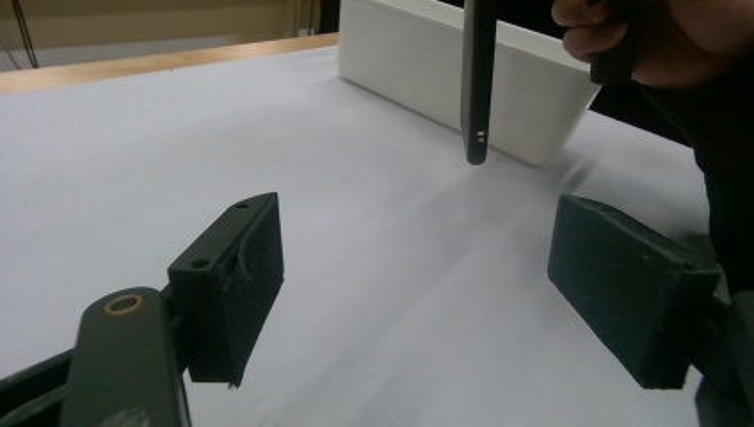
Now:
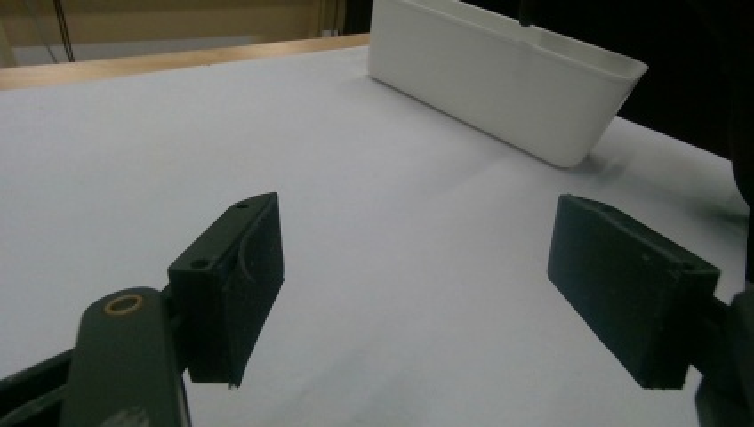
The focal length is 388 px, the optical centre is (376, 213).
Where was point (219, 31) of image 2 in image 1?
[192, 32]
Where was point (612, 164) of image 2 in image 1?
[584, 160]
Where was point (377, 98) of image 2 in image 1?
[349, 100]
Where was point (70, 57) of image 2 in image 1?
[33, 63]
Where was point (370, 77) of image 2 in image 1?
[341, 78]
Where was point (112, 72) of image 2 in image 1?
[69, 79]
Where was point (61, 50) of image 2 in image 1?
[23, 56]
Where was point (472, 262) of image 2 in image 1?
[445, 267]
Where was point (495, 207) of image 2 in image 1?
[469, 208]
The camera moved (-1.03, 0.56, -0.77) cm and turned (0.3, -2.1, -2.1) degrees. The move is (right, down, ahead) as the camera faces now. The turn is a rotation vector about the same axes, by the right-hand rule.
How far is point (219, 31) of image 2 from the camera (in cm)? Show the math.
Match in image 1: (192, 32)
Lens distortion: small
Corrected for the turn = (192, 32) rotated by (-0.3, 2.1, 2.1) degrees = (216, 31)
Shift in x = 216 - 219 = -3 px, too small to triangulate
Estimated depth ≈ 145.5 cm
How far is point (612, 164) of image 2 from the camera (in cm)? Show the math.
Match in image 1: (584, 160)
Lens distortion: small
Corrected for the turn = (584, 160) rotated by (-0.3, 2.1, 2.1) degrees = (604, 169)
Shift in x = 604 - 612 = -8 px, too small to triangulate
Estimated depth ≈ 39.6 cm
